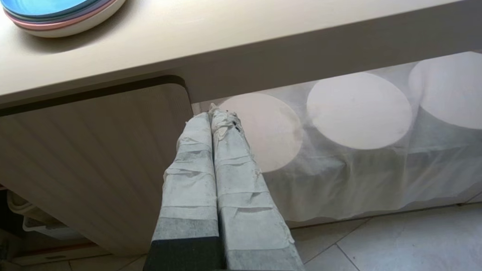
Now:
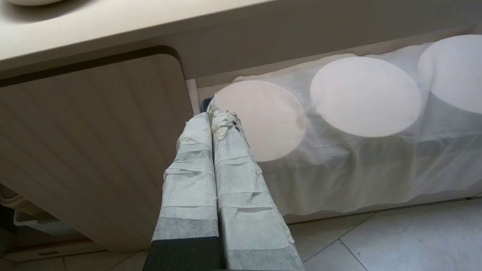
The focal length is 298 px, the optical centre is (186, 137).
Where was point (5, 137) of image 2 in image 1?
[24, 154]
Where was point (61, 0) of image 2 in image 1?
[78, 32]
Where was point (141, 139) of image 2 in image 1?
[149, 155]
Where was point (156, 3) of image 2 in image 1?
[166, 38]
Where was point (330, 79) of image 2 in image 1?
[325, 93]
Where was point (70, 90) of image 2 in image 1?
[87, 114]
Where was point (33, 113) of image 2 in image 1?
[52, 133]
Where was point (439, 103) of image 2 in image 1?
[429, 117]
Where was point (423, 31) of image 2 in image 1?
[406, 61]
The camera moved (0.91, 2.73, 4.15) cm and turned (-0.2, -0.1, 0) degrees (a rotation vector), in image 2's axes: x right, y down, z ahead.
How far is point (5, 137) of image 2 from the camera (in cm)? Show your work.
Match in image 1: (24, 154)
Lens distortion: small
Without the rotation = (24, 154) rotated by (0.2, 0.1, 0) degrees = (25, 153)
Disparity in x = 25 - 5 = 20 px
Pixels from centre = 25 - 186 = -161 px
Depth = (focal length · move right - pixels from centre · move ahead) / disparity = (298 · 0.91 - (-161) · 4.15) / 20 = (271.18 - (-668.15)) / 20 = 939.33 / 20 = 47.0 cm
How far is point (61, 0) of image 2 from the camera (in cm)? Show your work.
Match in image 1: (78, 32)
Lens distortion: small
Without the rotation = (78, 32) rotated by (0.2, 0.1, 0) degrees = (78, 31)
Disparity in y = 31 - 0 = 31 px
Pixels from centre = 31 - 137 = -106 px
Depth = (focal length · move down - pixels from centre · move ahead) / disparity = (298 · 2.73 - (-106) · 4.15) / 31 = (813.54 - (-439.9)) / 31 = 1253.44 / 31 = 40.4 cm
